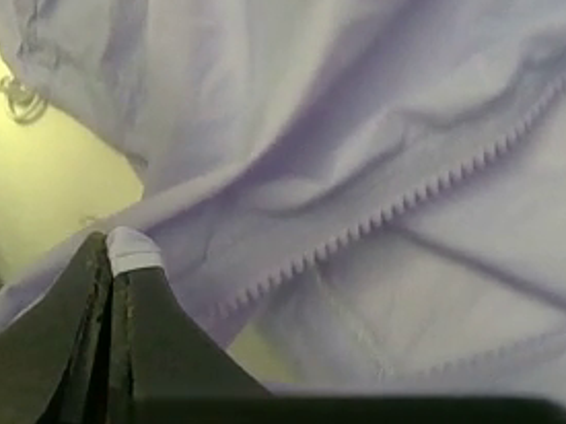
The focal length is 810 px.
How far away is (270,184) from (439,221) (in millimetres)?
52

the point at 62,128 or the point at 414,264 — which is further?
the point at 62,128

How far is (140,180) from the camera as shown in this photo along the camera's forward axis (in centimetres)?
29.4

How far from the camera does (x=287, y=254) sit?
23.6cm

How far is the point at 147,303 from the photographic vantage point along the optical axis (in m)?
0.105

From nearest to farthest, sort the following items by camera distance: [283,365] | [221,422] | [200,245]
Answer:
[221,422], [200,245], [283,365]

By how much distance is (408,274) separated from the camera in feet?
0.830

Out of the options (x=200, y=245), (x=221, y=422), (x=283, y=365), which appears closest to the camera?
(x=221, y=422)

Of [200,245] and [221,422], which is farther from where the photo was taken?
[200,245]

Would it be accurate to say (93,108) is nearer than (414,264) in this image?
No

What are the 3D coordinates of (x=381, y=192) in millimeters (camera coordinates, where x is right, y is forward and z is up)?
(27, 233, 6)

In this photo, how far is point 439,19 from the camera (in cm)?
24.4

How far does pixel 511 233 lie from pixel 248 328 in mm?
88

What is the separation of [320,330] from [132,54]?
11.6 cm

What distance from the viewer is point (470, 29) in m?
0.247

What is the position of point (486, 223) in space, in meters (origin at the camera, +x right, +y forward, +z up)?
(0.057, 0.242, -0.003)

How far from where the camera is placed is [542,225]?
0.237m

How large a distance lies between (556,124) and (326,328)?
0.091 m

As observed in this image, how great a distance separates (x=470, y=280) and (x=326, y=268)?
44mm

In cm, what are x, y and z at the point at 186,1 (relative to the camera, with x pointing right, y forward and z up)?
(-3.0, 24.7, 6.6)

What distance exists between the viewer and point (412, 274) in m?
0.252

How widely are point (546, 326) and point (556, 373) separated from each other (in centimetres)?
1.3

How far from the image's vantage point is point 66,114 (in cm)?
30.9
